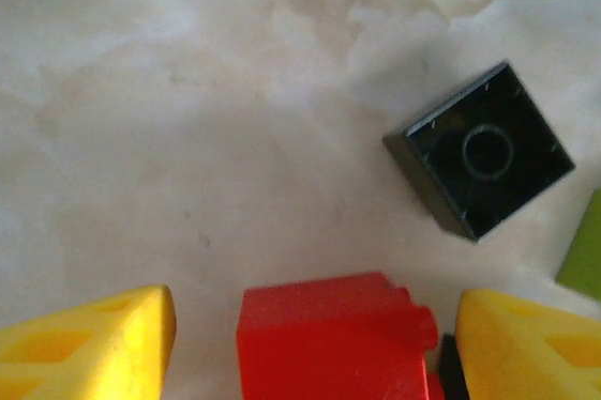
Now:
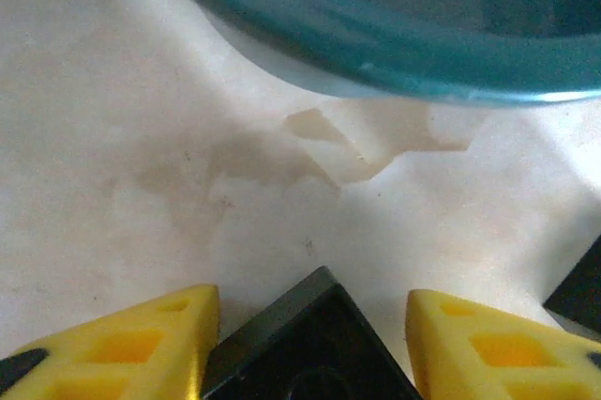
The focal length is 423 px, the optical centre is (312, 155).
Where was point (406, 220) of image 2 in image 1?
[503, 51]
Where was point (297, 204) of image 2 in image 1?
[416, 31]
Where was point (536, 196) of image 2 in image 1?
out of view
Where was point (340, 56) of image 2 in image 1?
moved
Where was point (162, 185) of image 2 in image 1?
[309, 9]
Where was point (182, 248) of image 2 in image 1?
[325, 60]
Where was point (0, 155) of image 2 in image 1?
out of view
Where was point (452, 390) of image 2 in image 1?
on the gripper
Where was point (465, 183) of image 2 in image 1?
[553, 24]
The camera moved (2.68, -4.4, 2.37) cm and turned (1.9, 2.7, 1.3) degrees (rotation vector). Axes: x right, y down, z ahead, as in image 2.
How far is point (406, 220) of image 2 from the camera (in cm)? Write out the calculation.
Same point in image 1: (503, 51)
Lens distortion: small
Corrected for the turn = (503, 51) rotated by (-1.9, -2.7, -1.3) degrees = (476, 64)
Shift in y = 64 - 220 = -156 px
Pixels from centre = 64 - 155 = -91 px
Depth = (focal length * move down - pixels from centre * move ahead) / shift = (423 * (-4.4) - (-91) * 2.37) / (-156) = (-1861.2 - (-215.67)) / (-156) = -1645.53 / (-156) = 10.5 cm
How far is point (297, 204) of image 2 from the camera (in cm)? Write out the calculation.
Same point in image 1: (416, 31)
Lens distortion: small
Corrected for the turn = (416, 31) rotated by (-1.9, -2.7, -1.3) degrees = (392, 45)
Shift in y = 45 - 204 = -159 px
Pixels from centre = 45 - 155 = -110 px
Depth = (focal length * move down - pixels from centre * move ahead) / shift = (423 * (-4.4) - (-110) * 2.37) / (-159) = (-1861.2 - (-260.7)) / (-159) = -1600.5 / (-159) = 10.1 cm
